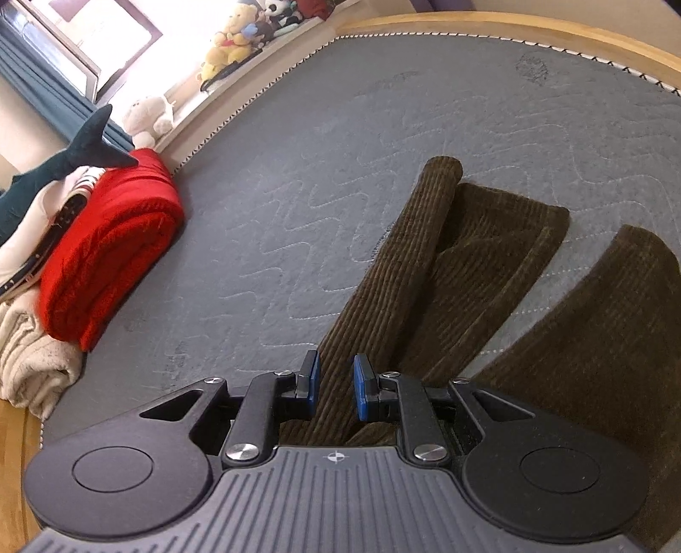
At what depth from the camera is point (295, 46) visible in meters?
1.019

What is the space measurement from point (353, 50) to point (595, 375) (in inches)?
43.34

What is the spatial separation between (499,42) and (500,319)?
0.645 m

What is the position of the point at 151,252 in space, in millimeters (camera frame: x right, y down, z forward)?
(-497, -90, 753)

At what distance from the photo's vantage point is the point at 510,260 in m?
0.264

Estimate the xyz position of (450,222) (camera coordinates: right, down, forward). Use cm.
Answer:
(11.7, -6.6, 31.2)

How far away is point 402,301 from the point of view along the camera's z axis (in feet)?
0.914

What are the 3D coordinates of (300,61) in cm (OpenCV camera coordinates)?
(-14.9, -91.8, 106.7)

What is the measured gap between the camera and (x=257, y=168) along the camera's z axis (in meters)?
0.700

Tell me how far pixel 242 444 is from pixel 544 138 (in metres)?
0.450

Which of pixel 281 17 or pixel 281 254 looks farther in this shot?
pixel 281 17

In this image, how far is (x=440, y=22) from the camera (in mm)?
593

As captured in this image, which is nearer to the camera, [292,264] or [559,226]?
[559,226]

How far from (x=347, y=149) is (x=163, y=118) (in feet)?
3.208

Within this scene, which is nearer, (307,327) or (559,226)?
(559,226)

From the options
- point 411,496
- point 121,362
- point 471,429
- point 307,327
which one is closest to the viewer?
point 411,496

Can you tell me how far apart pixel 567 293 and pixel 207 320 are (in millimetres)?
500

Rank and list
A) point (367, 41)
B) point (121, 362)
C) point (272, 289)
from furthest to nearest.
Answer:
1. point (367, 41)
2. point (121, 362)
3. point (272, 289)

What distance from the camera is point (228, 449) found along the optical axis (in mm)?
58

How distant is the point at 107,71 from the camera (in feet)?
4.065

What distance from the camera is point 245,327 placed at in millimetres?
443

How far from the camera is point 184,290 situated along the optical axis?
23.73 inches

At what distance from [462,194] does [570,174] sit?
14.0cm
